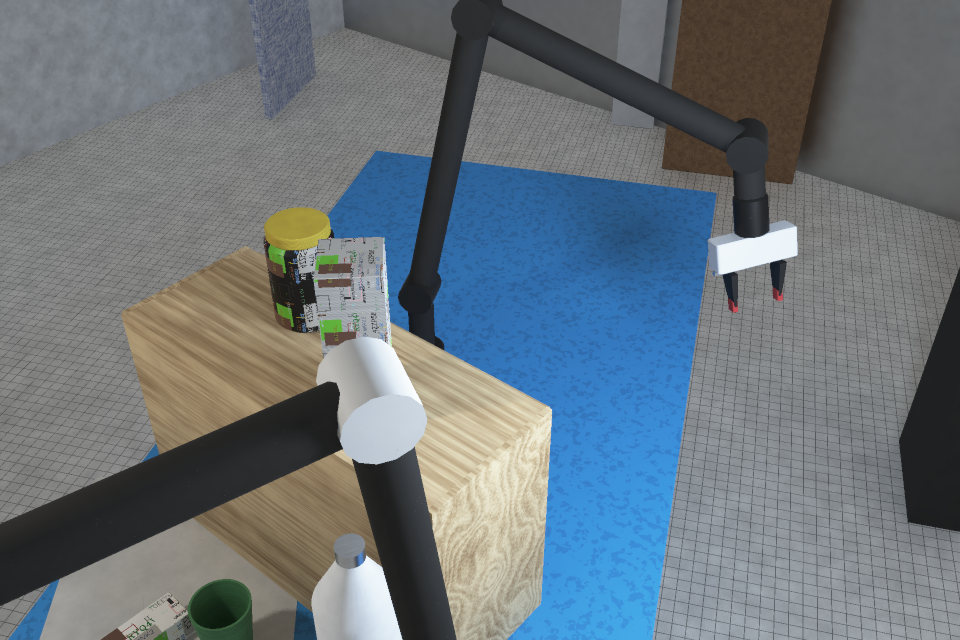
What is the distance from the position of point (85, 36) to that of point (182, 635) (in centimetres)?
326.8

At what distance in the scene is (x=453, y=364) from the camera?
112.2 centimetres

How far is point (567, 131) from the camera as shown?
4.01 meters

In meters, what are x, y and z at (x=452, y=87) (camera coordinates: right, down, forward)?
(-0.037, -0.312, 1.323)

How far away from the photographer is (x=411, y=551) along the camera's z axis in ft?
2.54

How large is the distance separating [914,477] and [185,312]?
6.047 feet

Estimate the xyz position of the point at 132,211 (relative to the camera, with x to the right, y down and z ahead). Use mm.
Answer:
(-1238, -387, 3510)

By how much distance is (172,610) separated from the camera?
1205 millimetres

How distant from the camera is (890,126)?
3439mm

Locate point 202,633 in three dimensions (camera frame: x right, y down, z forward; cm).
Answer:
(-31.7, 35.9, 112.7)

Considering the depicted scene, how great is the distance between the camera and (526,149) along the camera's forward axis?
3.89 m

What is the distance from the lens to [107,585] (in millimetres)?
1284

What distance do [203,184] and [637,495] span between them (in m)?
2.69

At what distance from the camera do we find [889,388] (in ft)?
8.98

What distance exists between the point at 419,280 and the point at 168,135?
281.2 centimetres

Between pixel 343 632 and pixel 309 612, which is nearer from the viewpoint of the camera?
pixel 343 632

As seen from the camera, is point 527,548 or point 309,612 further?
point 309,612

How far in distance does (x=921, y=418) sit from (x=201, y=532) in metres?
1.76

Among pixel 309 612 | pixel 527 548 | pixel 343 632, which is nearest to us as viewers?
pixel 343 632

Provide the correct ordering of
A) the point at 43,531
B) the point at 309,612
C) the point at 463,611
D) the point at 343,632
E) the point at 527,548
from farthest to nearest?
the point at 309,612 → the point at 527,548 → the point at 463,611 → the point at 343,632 → the point at 43,531

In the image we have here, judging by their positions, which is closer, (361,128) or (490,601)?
(490,601)

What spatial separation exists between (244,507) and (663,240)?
105.3 cm

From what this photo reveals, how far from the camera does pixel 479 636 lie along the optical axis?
1147 millimetres
